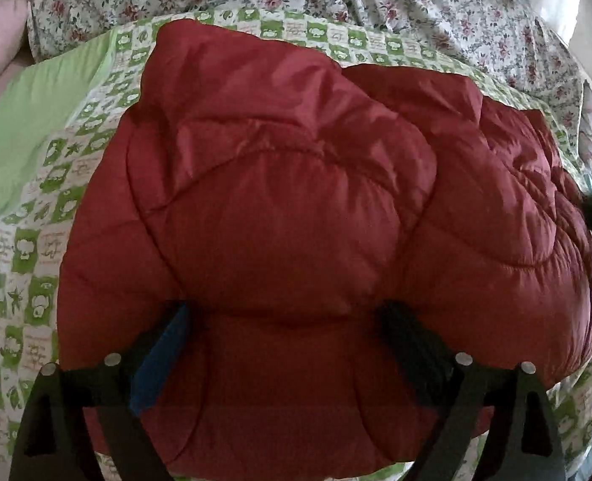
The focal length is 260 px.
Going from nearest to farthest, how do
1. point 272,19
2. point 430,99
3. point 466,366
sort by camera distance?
1. point 466,366
2. point 430,99
3. point 272,19

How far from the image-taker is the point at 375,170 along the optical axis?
11.8 centimetres

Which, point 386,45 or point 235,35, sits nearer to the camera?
point 235,35

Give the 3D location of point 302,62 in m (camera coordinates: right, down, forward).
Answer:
(0.005, -0.111, 0.135)

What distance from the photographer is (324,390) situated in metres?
0.088

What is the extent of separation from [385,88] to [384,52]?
1.102 feet

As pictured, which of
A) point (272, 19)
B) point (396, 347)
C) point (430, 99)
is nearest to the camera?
point (396, 347)

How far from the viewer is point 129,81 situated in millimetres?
287

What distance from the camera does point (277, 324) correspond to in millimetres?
104

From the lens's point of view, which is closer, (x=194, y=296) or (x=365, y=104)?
(x=194, y=296)

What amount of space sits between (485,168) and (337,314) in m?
0.122

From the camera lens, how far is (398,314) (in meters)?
0.098

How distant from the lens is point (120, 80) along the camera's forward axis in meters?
0.291

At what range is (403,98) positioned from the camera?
0.521 feet

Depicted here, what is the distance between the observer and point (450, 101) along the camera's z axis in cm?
15.6

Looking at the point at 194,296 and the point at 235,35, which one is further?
the point at 235,35

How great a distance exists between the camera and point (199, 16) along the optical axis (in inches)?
11.99

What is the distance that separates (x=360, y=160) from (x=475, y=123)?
0.409 ft

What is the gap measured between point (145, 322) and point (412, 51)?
0.578 metres

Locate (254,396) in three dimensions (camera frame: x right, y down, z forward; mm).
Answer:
(-15, 60, 86)

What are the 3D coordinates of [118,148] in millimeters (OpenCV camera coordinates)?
(-103, -53, 119)

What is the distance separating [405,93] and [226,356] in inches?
7.90

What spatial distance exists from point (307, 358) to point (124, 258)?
0.298 feet
